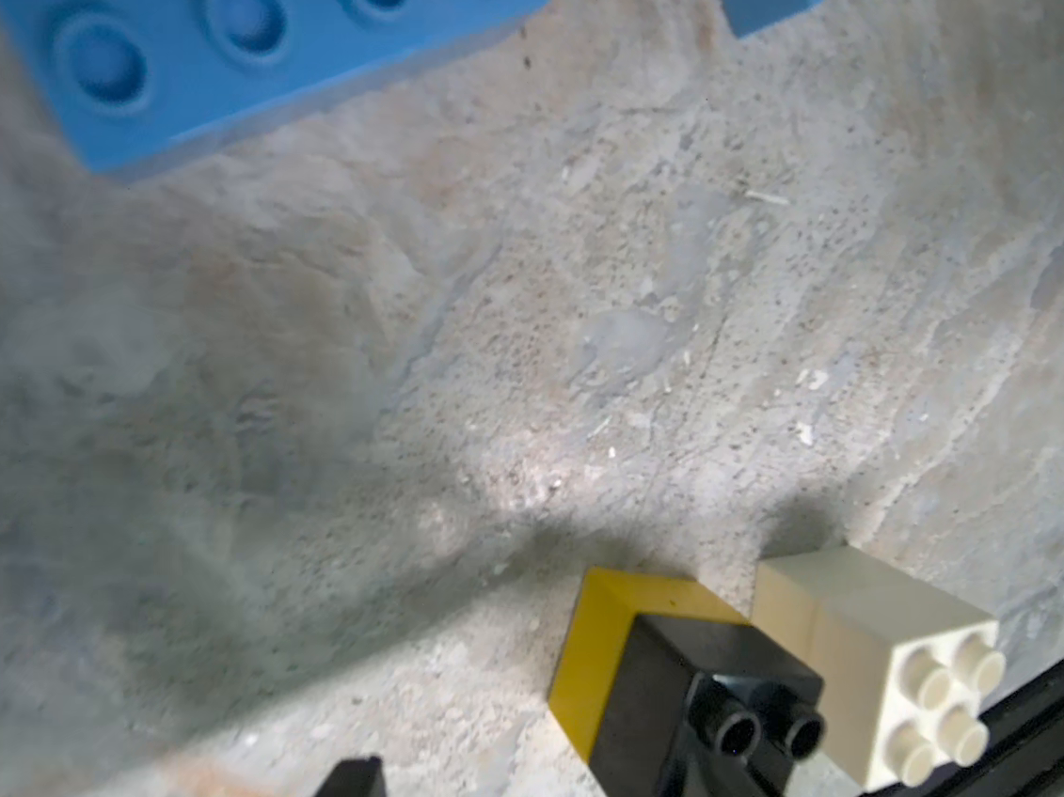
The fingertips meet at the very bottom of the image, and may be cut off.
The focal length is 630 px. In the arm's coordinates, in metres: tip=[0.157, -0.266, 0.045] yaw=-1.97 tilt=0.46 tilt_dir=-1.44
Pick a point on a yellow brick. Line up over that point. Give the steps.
Yellow brick: at (594, 654)
Where the gripper would land: (461, 650)
Offset right in the picture ≈ 0.024 m
Offset up in the picture ≈ -0.001 m
Picture right, in the arm's axes = (cos(yaw), sin(yaw)) = (cos(-1.97), sin(-1.97)) = (-0.389, -0.921)
Picture up, in the arm's axes = (-sin(yaw), cos(yaw)) = (0.921, -0.389)
Move = offset right × picture right + offset up × picture up = 0.024 × (-0.389, -0.921) + (-0.001) × (0.921, -0.389) = (-0.010, -0.022) m
Target = tip + move = (0.157, -0.266) + (-0.010, -0.022) = (0.147, -0.288) m
Length of the move = √((-0.010)² + (-0.022)²) = 0.024 m
Lined up already (within 0.02 m)? 0.024 ≥ 0.02, so no
